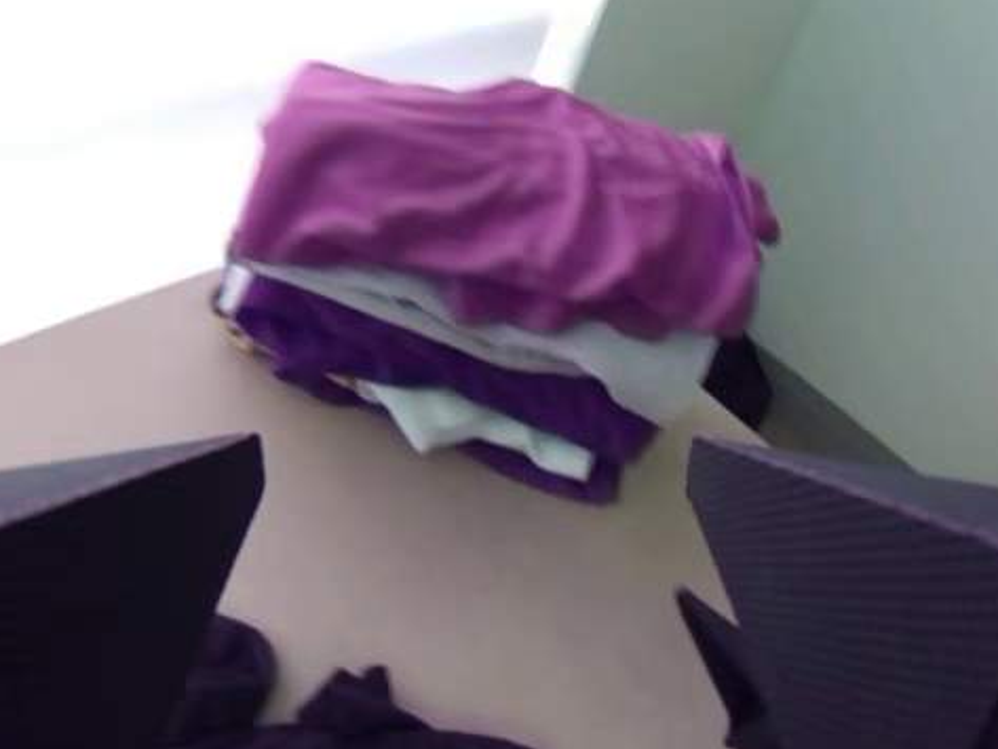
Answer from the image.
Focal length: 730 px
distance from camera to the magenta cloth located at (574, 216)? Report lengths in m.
roughly 0.417 m

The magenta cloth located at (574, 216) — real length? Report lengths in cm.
roughly 30.9 cm

